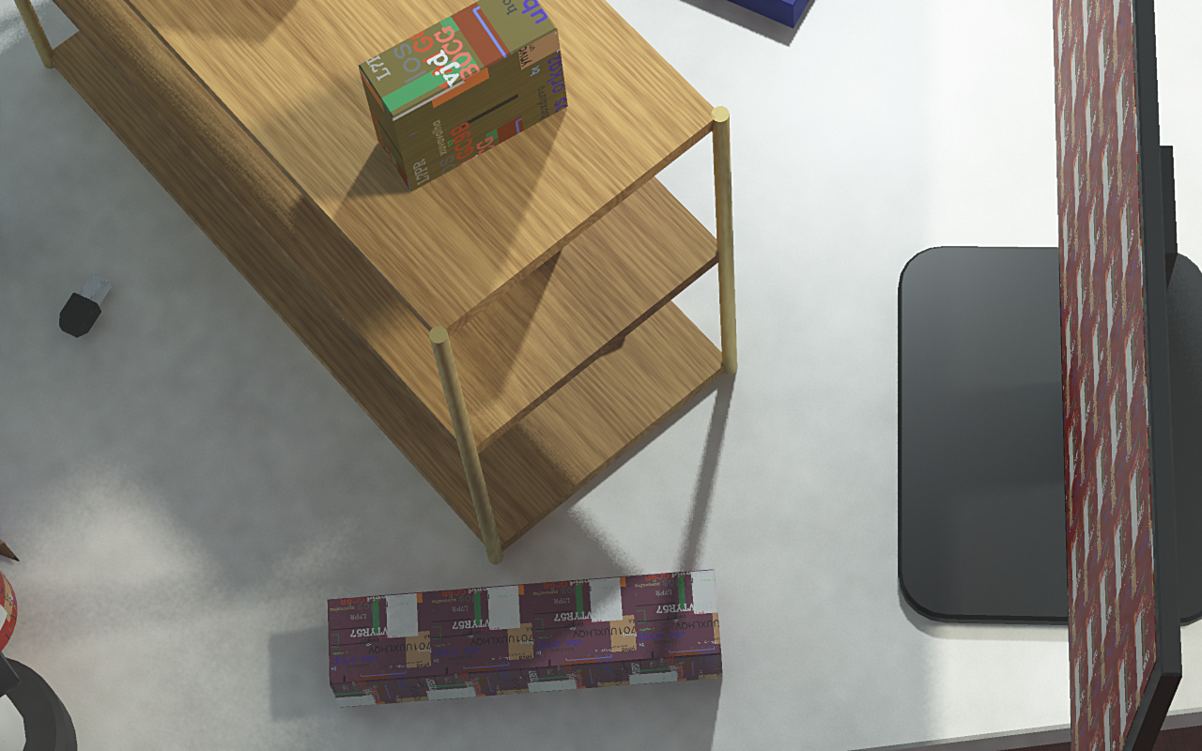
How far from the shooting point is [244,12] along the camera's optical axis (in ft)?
4.51

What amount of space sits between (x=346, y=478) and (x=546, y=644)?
0.538 ft

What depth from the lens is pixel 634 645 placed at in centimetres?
149.7

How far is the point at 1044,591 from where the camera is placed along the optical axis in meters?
1.53

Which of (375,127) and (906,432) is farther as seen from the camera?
(906,432)

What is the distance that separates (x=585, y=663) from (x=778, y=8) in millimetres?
418

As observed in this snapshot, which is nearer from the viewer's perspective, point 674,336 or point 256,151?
point 256,151

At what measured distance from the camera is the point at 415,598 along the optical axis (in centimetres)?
151.4

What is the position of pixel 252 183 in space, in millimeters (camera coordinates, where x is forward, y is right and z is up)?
(1495, -180, 99)

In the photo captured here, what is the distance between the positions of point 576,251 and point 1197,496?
363 mm

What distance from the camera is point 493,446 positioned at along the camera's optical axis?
1.58 meters

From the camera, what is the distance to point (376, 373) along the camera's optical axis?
5.253 ft

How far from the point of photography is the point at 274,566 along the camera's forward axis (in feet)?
5.15

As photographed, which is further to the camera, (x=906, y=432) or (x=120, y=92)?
(x=120, y=92)

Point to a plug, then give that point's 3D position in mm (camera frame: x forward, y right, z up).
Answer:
[84, 307], at (1626, -291, 38)

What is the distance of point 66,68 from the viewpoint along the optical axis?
1691 mm

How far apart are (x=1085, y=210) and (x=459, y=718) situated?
42.8cm

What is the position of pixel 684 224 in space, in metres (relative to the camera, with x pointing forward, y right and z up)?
(1.471, 0.042, 0.077)
